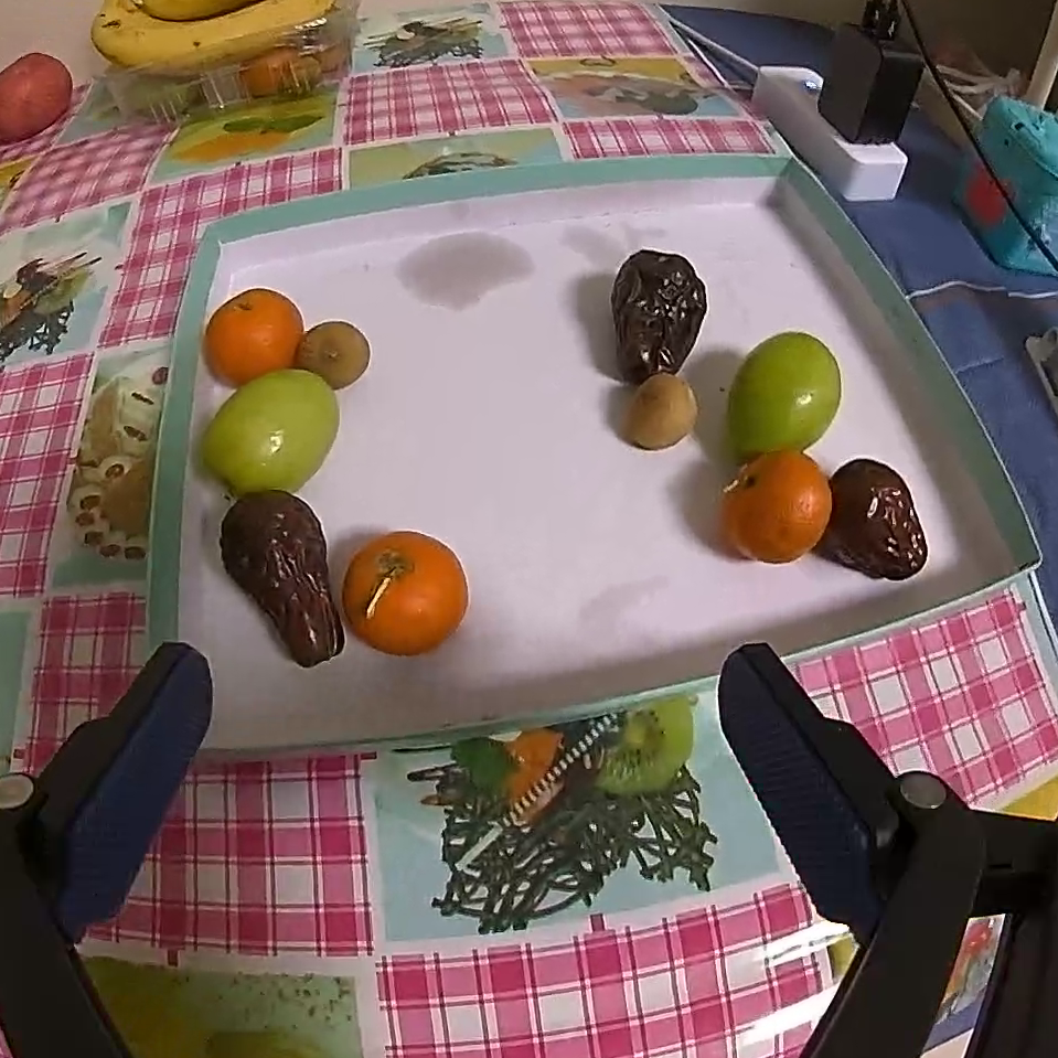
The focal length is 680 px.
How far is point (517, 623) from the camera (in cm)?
20.1
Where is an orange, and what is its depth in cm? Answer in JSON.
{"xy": [254, 332], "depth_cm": 23.5}
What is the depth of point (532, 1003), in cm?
13.6
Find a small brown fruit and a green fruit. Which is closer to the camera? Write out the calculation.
Small brown fruit: pixel (334, 353), depth ≈ 23.7 cm
Green fruit: pixel (271, 430), depth ≈ 20.4 cm
Comparison: 20.4 < 23.7
Closer: green fruit
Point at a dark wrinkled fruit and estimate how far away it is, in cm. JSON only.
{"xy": [284, 574], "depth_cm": 18.7}
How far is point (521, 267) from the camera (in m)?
0.284
